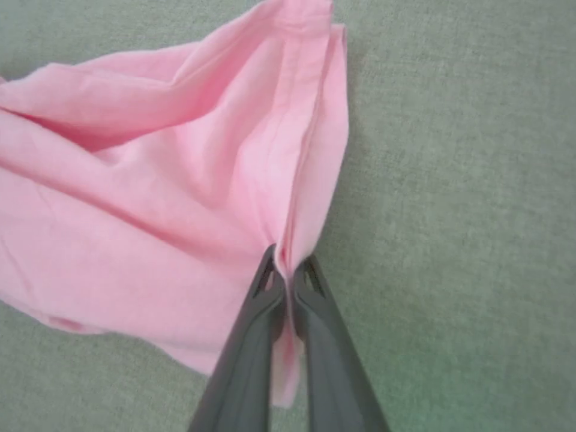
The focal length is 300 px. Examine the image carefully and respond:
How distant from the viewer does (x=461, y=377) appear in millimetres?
96

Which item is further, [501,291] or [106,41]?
[106,41]

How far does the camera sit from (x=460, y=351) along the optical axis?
0.321ft

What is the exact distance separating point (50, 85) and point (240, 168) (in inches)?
3.86

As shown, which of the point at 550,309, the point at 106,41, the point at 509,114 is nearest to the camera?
the point at 550,309

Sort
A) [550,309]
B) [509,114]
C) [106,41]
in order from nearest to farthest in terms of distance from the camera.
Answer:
[550,309]
[509,114]
[106,41]

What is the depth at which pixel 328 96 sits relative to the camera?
4.89 inches

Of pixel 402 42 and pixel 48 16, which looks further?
pixel 48 16

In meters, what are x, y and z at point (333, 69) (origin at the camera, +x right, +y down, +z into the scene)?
(0.019, -0.063, 0.127)

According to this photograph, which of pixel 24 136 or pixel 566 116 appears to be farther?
pixel 24 136

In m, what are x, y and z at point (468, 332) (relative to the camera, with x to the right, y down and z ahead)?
(0.061, 0.039, 0.099)

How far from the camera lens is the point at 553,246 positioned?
0.331 ft

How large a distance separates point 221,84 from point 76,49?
0.416 ft

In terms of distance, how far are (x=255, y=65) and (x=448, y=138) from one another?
0.085m

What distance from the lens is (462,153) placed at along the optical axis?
11.6 cm

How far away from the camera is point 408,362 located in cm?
10.0

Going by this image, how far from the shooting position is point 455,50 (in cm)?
13.2

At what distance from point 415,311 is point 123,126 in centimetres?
14.7

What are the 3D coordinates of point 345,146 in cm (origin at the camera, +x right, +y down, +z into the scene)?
(2.3, -2.8, 11.8)

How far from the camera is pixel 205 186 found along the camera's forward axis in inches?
4.83

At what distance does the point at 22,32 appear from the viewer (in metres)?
0.207

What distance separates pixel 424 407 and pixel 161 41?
216mm

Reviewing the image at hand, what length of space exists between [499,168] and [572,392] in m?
0.079
